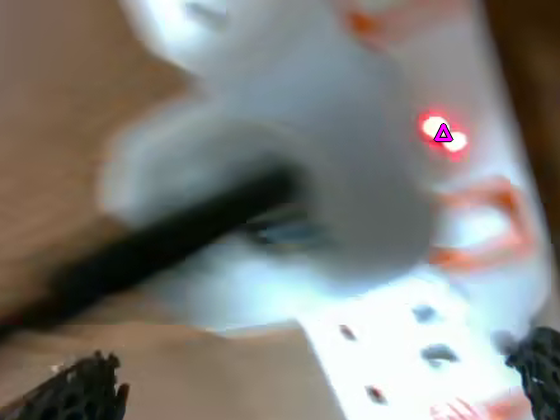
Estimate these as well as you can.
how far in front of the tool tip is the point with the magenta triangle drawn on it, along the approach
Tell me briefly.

About 19 millimeters, forward only.

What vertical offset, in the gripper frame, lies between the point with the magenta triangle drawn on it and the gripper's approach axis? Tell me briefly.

Shift 52 millimeters up to line up.

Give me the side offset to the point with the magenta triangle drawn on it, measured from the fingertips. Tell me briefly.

Just about 31 millimeters right.

